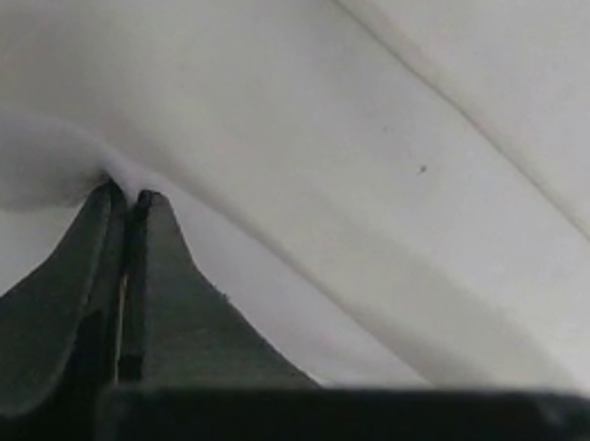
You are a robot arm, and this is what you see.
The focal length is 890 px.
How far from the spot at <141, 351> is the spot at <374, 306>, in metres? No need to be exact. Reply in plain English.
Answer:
The direct distance between the spot at <374, 306> and the spot at <141, 351> works out to 0.18 m.
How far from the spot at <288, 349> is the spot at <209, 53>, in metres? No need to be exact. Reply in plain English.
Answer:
The direct distance between the spot at <209, 53> and the spot at <288, 349> works out to 0.10 m.
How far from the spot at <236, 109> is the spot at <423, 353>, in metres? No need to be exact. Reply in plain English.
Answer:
The direct distance between the spot at <423, 353> and the spot at <236, 109> works out to 0.11 m.
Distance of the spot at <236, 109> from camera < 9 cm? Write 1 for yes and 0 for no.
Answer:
0
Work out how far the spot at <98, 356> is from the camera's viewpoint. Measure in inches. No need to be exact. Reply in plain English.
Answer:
From the lens, the spot at <98, 356> is about 3 in away.
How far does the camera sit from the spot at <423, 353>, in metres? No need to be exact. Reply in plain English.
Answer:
The spot at <423, 353> is at a depth of 0.28 m.
